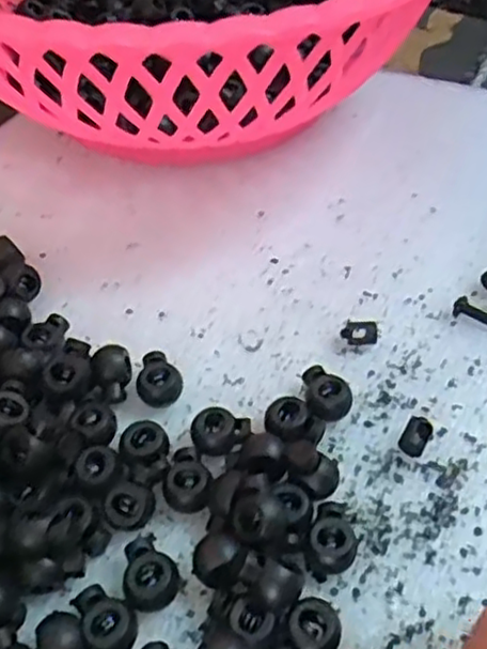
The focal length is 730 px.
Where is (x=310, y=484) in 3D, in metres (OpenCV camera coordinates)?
(0.023, 0.055, 0.257)

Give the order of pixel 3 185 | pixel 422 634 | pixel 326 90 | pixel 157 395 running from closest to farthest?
1. pixel 422 634
2. pixel 157 395
3. pixel 326 90
4. pixel 3 185

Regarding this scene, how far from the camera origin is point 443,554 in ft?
0.83

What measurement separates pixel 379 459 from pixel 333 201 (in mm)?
142

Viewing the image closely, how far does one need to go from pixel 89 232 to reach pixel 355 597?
0.672 feet

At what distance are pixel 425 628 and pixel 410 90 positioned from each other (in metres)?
0.29

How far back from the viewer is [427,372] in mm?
299

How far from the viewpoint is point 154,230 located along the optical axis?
354 mm

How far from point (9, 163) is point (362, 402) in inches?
9.24

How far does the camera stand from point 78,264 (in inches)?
13.45

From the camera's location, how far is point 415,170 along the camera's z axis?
0.37m

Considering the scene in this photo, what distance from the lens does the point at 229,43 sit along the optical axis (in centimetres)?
27.2

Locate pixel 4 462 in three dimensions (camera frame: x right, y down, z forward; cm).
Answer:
(-8.2, 4.7, 25.9)

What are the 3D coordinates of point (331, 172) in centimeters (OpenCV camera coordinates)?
(4.6, -7.9, 37.5)

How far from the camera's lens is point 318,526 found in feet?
0.81

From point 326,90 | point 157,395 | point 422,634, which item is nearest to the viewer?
point 422,634

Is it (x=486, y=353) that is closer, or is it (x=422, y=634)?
(x=422, y=634)

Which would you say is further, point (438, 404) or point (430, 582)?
point (438, 404)

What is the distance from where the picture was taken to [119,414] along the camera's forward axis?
29.1 cm

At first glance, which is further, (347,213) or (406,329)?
(347,213)

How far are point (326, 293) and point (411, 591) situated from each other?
13.1 centimetres

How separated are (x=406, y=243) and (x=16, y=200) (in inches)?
7.70

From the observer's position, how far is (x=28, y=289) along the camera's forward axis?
31.9 cm
